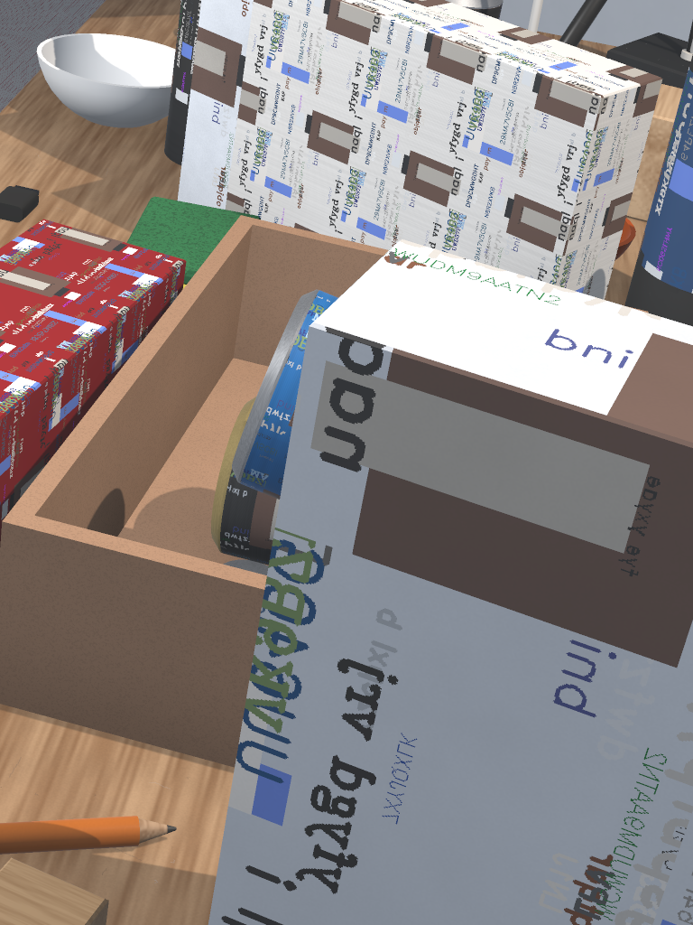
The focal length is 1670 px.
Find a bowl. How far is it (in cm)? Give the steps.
Pixel: (113, 69)
Edge pixels: (42, 73), (171, 87)
Span in the image = √((171 − 42)² + (87 − 73)²) = 130 px
True span ≈ 8.4 cm
Distance from the camera = focal length × true span ÷ span in the image = 1670 × 8.4 ÷ 130 = 107.9 cm
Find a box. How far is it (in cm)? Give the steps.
Pixel: (439, 135)
Edge pixels: (242, 84), (636, 177)
Span in the image = √((636 − 242)² + (177 − 84)²) = 405 px
True span ≈ 21.6 cm
Distance from the camera = focal length × true span ÷ span in the image = 1670 × 21.6 ÷ 405 = 89.1 cm
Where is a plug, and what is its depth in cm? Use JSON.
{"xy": [17, 202], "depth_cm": 93.8}
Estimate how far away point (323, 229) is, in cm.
88.3
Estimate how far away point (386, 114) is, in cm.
83.4
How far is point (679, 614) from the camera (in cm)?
36.4
